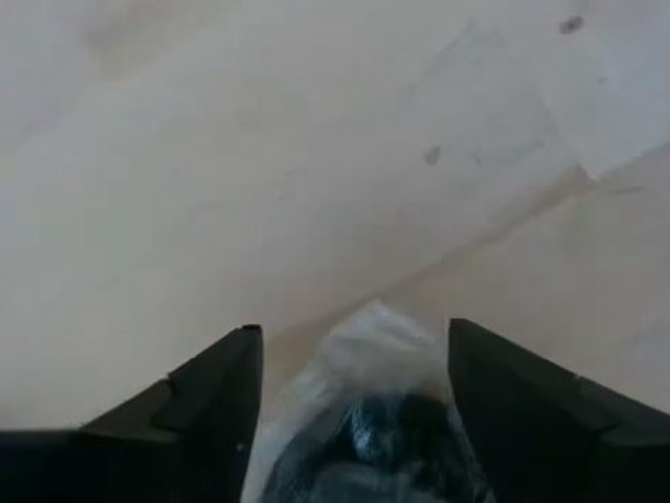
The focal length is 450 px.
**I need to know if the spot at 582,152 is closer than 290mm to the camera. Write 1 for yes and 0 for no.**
1

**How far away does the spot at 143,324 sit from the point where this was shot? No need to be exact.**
Around 129mm

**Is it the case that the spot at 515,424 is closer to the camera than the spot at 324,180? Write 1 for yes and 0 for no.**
1

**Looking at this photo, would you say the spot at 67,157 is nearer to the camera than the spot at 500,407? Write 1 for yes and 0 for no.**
0

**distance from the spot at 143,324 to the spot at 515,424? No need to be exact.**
Around 101mm

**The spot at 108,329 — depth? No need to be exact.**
Around 130mm

